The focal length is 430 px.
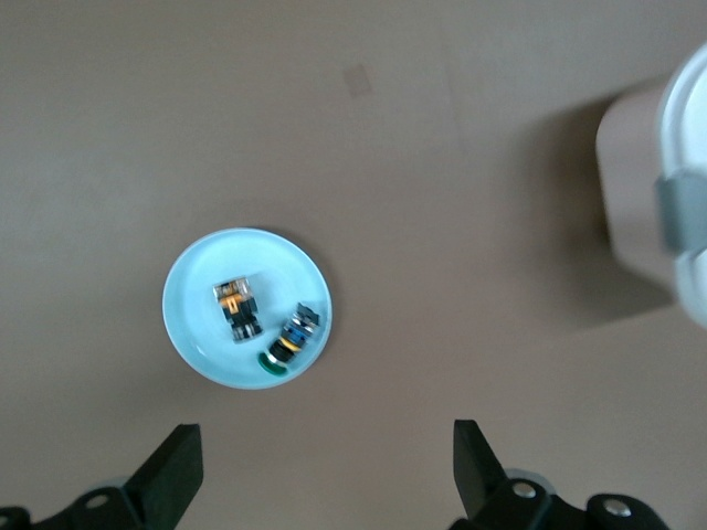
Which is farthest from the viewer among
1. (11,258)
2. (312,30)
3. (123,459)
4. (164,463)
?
(123,459)

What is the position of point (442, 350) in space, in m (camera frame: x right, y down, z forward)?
(0.102, 0.096, 0.509)

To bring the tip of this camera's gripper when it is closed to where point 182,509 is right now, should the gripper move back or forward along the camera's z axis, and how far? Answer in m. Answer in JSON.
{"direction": "back", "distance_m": 0.032}

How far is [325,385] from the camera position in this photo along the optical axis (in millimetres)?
514

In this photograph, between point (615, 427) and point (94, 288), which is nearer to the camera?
point (94, 288)

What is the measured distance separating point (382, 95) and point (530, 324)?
310mm

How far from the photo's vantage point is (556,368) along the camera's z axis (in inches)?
20.43

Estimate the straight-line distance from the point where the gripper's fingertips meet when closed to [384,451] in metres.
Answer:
0.41

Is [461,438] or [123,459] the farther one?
[123,459]

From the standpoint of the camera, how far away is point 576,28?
43.4 cm

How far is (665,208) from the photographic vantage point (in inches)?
13.20

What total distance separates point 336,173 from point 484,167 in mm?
160

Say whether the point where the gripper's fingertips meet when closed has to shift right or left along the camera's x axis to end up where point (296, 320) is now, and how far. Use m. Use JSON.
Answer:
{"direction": "left", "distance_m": 0.055}

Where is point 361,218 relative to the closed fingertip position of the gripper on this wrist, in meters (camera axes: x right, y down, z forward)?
(0.016, -0.119, 0.306)

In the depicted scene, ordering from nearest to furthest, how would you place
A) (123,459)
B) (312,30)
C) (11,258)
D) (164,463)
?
1. (164,463)
2. (312,30)
3. (11,258)
4. (123,459)

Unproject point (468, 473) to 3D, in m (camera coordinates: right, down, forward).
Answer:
(0.034, 0.061, 0.127)

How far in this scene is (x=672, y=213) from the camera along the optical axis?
1.090 feet

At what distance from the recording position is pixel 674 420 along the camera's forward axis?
540 mm

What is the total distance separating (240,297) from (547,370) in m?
0.37

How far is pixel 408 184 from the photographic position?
0.46 metres

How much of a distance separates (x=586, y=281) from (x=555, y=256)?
4.9 centimetres

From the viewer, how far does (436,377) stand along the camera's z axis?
0.52m

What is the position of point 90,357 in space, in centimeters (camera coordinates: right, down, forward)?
(-31.2, 10.2, 49.6)

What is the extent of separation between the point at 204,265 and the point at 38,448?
0.32 m

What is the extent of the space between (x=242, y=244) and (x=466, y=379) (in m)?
0.31

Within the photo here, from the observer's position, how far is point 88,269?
474mm

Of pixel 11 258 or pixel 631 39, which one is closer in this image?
pixel 631 39
